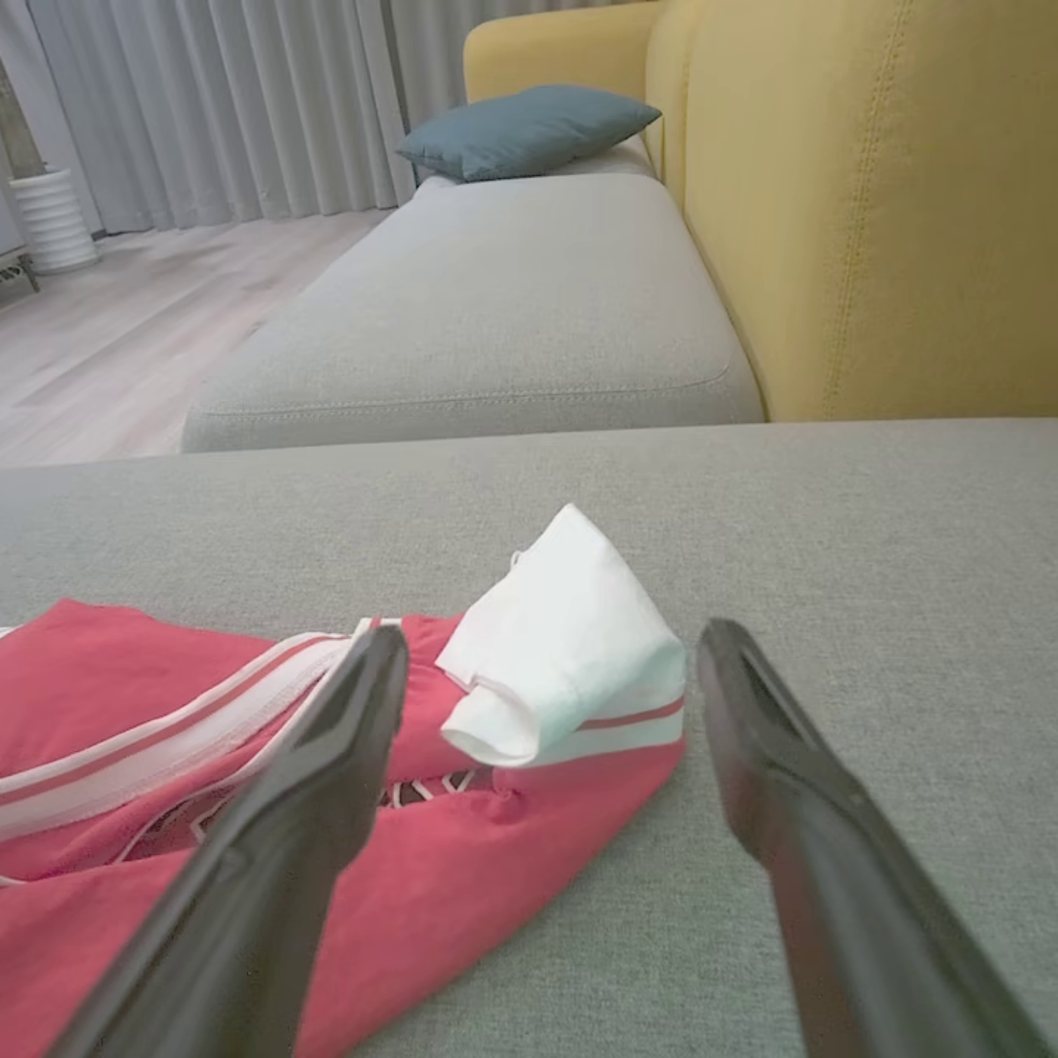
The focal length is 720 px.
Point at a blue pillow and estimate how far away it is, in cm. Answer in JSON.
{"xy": [504, 137], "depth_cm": 152.8}
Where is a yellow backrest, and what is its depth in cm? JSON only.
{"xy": [974, 174], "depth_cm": 46.2}
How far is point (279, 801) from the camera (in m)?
0.077
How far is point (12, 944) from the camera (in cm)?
19.5
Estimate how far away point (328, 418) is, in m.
0.662
